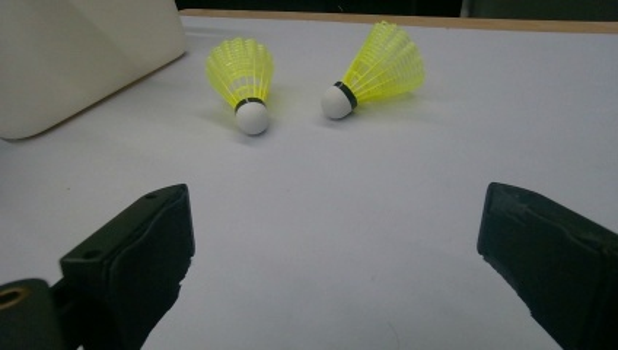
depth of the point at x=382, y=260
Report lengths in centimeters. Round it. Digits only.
17
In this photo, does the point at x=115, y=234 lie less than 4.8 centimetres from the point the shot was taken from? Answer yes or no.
no
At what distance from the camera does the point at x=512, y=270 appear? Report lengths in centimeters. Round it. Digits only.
8
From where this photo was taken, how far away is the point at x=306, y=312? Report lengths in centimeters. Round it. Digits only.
15
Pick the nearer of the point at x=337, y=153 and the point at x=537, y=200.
point at x=537, y=200
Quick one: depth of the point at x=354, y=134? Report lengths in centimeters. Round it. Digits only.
25
